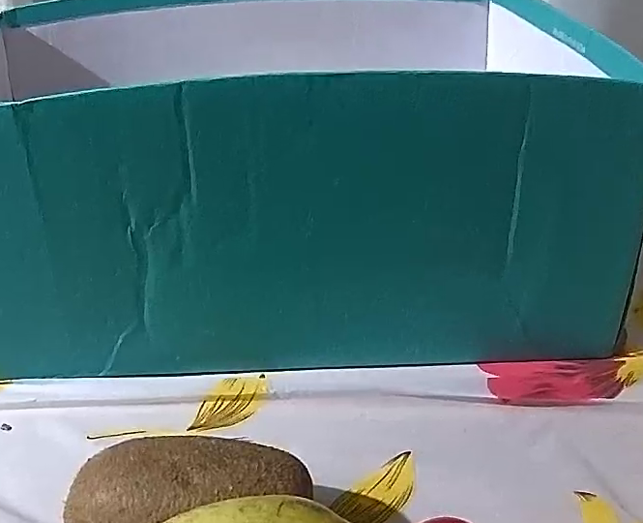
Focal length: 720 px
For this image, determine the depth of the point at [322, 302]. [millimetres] About 243 millimetres.
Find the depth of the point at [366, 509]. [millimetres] Roughly 203 millimetres.
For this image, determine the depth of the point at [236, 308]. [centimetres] Roughly 24.2 centimetres from the viewpoint.
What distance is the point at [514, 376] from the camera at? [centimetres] It's roughly 25.5 centimetres from the lens.
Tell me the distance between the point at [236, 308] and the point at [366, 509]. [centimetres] Just about 8.1 centimetres.
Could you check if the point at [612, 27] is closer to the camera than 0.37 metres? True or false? false
